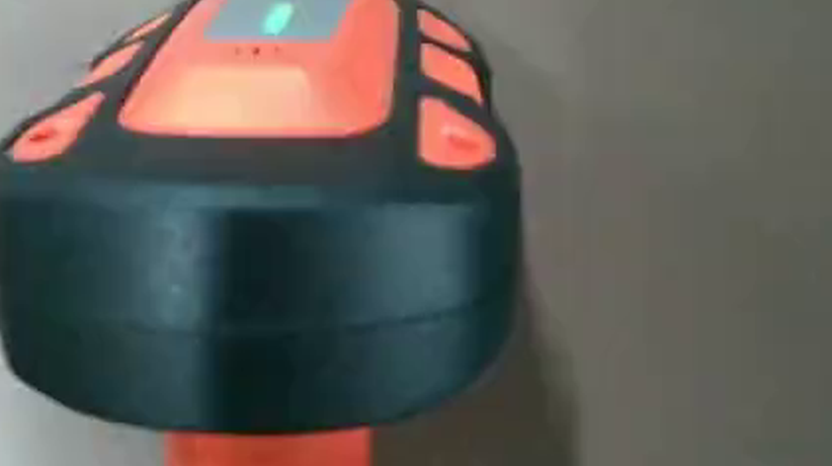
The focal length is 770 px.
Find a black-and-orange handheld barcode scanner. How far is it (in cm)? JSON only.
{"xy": [251, 237], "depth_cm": 8.1}
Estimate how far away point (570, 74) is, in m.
0.167
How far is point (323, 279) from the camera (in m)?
0.081
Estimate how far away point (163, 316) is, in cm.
8.1
